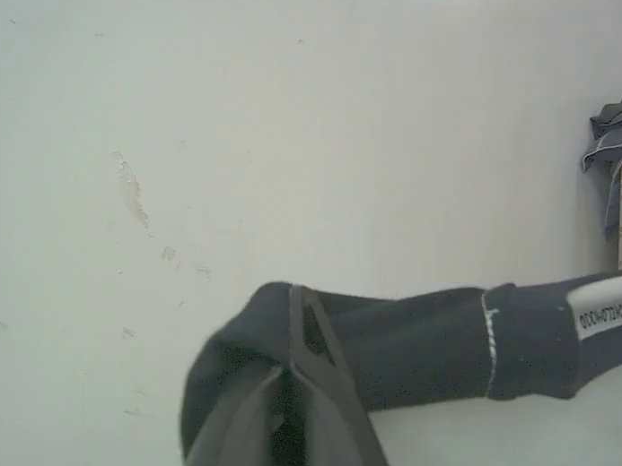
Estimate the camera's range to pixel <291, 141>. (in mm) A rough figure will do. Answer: 603 mm
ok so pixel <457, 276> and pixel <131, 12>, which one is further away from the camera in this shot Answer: pixel <457, 276>
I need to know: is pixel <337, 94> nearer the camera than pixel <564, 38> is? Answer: yes
